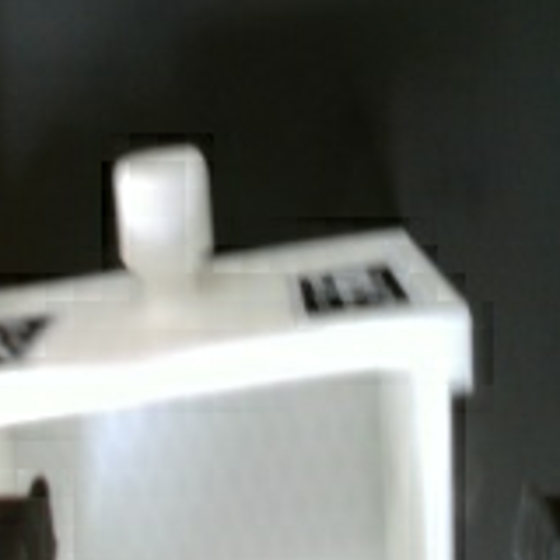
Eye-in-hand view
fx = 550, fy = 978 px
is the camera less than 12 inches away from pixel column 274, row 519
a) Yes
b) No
a
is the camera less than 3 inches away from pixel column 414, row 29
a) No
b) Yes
a
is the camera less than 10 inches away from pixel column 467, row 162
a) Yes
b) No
a
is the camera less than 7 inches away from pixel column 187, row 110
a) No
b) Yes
b
